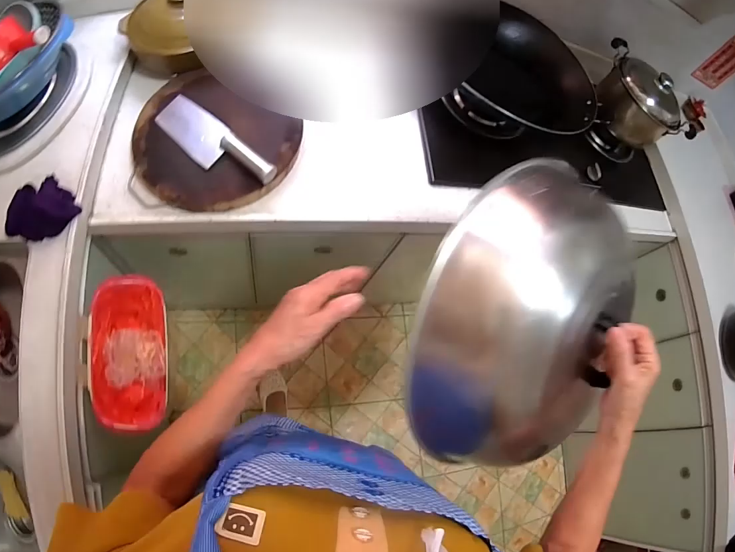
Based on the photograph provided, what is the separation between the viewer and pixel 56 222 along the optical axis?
1.779 ft

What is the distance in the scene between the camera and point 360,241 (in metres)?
0.927

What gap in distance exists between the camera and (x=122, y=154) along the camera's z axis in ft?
2.130

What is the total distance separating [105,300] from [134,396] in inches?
6.93

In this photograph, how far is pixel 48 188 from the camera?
0.554 metres

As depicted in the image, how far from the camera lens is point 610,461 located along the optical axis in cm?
35.1

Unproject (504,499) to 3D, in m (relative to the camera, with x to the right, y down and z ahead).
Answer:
(0.514, 0.874, 1.352)

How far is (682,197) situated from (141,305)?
5.618 ft

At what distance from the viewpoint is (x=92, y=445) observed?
1.751ft

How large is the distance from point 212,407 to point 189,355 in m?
1.035

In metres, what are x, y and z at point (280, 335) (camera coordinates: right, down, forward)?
(-0.082, 0.056, 0.376)

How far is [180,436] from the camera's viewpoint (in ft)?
1.120

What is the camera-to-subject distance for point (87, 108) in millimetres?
604

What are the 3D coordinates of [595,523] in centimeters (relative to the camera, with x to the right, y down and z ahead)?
(24.0, 27.2, 33.2)

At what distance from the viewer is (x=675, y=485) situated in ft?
2.906

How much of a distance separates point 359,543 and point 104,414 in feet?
1.891
